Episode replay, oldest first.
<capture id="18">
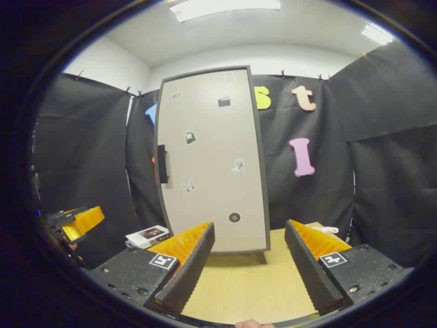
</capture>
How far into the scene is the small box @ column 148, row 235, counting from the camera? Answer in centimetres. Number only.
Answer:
72.2
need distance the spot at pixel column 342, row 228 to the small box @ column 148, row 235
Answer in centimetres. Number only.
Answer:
151.3
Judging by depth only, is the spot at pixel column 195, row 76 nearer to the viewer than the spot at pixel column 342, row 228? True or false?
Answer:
True
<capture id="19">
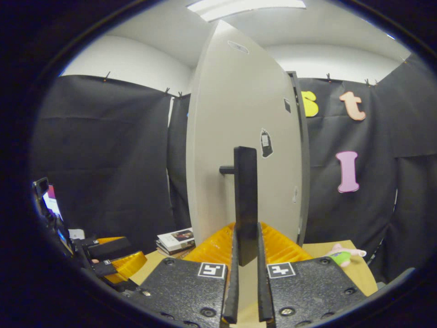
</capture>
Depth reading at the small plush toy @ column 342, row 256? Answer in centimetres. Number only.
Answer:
38.6
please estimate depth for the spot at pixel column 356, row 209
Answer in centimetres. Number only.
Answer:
62.5
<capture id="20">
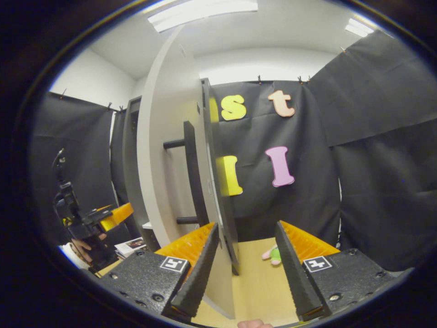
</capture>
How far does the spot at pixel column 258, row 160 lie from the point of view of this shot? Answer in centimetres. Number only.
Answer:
101.1
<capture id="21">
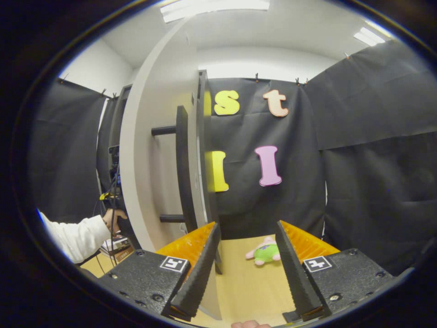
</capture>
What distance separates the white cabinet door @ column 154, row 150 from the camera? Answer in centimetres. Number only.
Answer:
14.2
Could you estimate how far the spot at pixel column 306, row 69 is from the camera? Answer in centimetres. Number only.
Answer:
96.7
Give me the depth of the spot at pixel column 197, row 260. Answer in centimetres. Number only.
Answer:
7.9
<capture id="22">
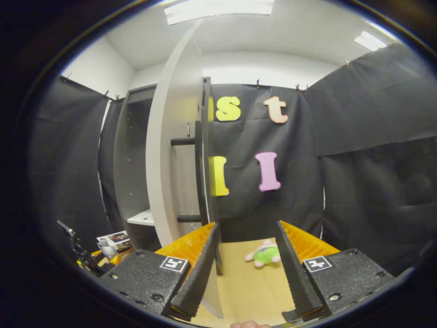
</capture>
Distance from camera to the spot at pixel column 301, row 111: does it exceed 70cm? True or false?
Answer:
True
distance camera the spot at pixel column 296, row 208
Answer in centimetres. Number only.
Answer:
95.6
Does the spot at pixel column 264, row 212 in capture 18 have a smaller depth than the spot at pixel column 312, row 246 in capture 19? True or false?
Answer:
True
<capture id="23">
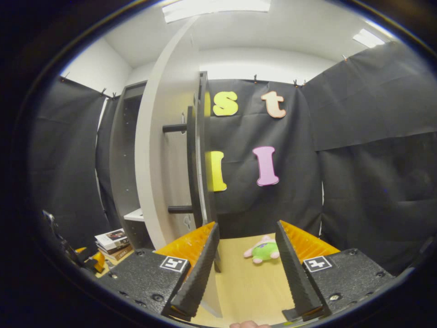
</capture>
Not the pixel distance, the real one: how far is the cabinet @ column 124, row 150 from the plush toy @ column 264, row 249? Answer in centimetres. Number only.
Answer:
87.3
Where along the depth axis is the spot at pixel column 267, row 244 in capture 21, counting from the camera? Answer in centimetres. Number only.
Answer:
65.6
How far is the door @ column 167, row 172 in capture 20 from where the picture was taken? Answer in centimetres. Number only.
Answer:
16.4
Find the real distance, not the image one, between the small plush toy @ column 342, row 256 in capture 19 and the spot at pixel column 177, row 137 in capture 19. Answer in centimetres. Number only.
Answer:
149.4
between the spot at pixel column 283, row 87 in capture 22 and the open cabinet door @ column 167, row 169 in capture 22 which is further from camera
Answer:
spot at pixel column 283, row 87 in capture 22
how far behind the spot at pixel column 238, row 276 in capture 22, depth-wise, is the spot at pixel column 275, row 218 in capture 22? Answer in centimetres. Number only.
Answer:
47.3
